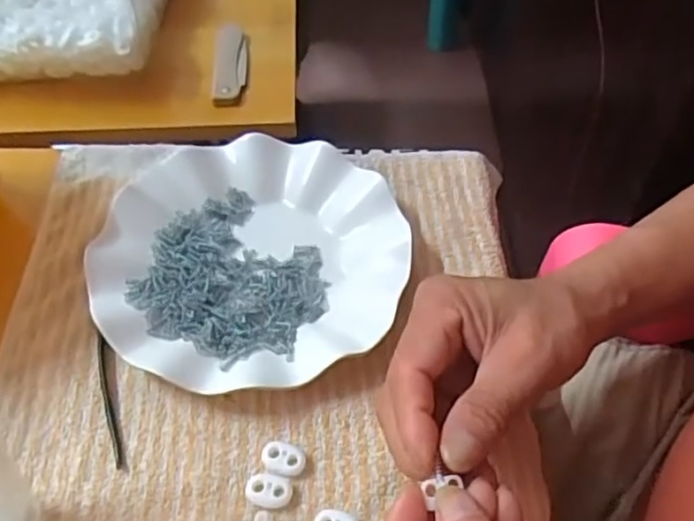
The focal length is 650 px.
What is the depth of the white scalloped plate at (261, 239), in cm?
40.0
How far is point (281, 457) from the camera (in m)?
0.33
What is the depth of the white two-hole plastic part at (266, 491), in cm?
32.1
